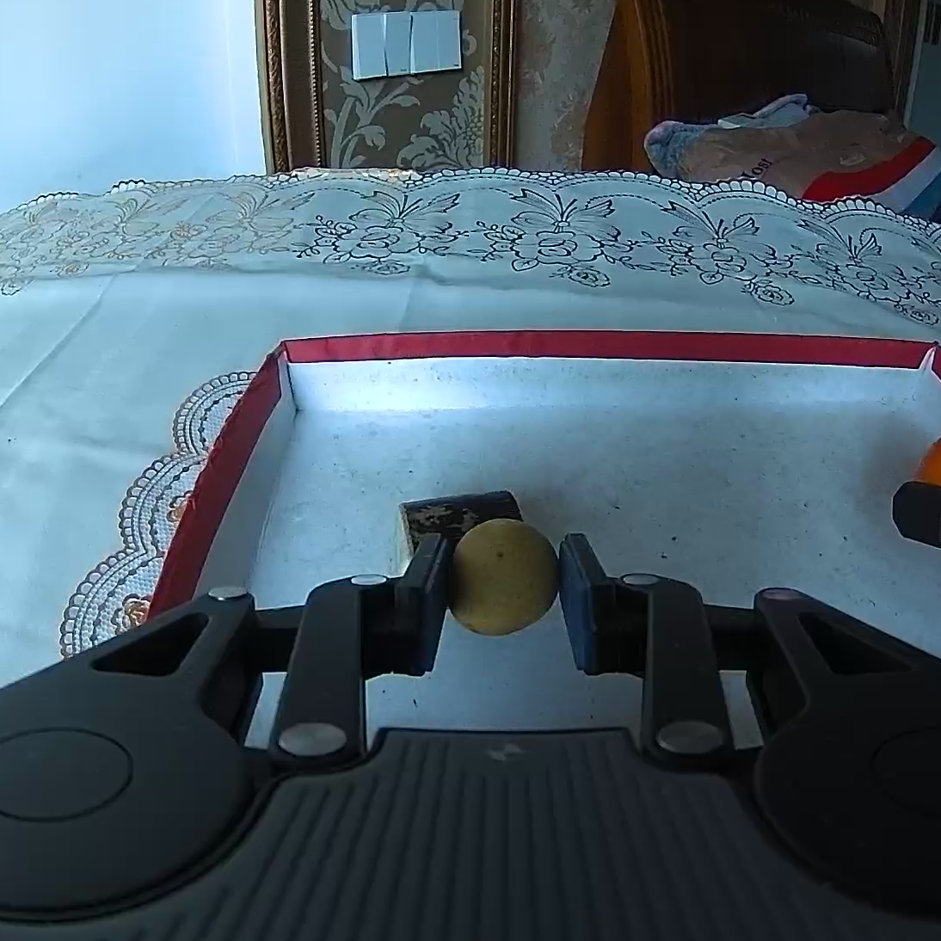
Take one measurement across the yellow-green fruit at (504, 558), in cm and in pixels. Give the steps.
Physical span ≈ 2.6 cm
Opposite edges: (501, 634), (507, 518)
Span in the image = sqrt((507 - 501)^2 + (634 - 518)^2) = 116 px
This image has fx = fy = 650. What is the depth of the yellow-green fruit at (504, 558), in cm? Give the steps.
Depth = focal length * physical span / span in the image = 650 * 2.6 / 116 = 14.6 cm
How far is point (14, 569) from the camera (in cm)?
18.4
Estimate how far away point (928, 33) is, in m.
2.455
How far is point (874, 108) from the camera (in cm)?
190.4
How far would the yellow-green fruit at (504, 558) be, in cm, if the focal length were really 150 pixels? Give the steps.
Depth = focal length * physical span / span in the image = 150 * 2.6 / 116 = 3.4 cm
